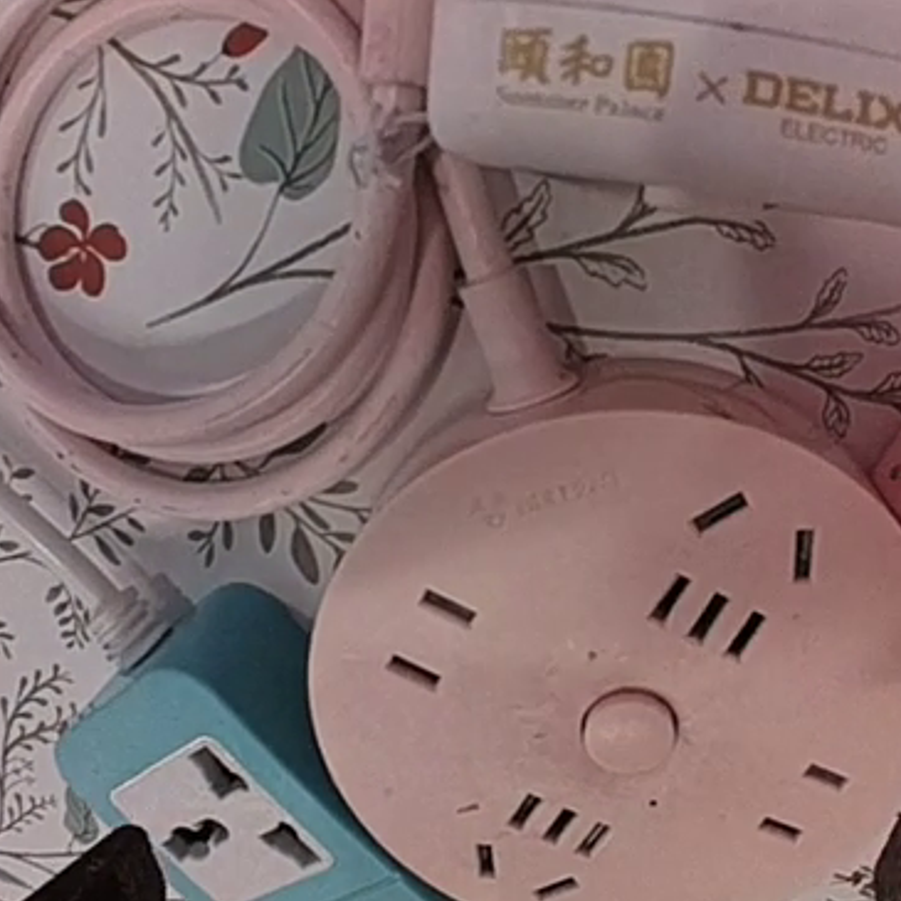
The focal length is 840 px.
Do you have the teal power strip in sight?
yep
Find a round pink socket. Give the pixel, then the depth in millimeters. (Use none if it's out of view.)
column 630, row 675, 118 millimeters
